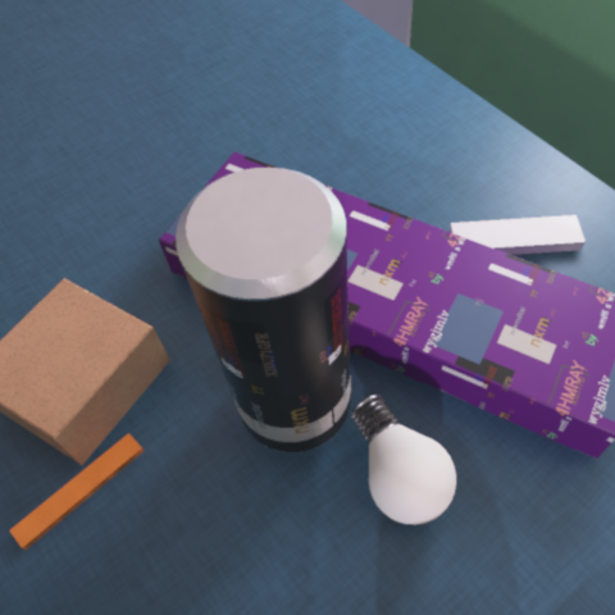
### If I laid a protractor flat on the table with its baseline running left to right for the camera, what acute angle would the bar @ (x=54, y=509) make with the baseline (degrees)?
44 deg

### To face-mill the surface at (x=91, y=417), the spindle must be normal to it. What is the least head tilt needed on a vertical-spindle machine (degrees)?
90 deg

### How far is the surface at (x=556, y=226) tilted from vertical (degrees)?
90 deg

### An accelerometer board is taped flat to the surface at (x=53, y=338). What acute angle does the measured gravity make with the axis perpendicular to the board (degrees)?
0 deg

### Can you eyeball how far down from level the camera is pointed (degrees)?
57 deg

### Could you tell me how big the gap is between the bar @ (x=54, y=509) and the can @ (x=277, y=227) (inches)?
2 in

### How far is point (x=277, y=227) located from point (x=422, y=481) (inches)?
5 in

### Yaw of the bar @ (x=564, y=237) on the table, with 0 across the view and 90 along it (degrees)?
2 deg

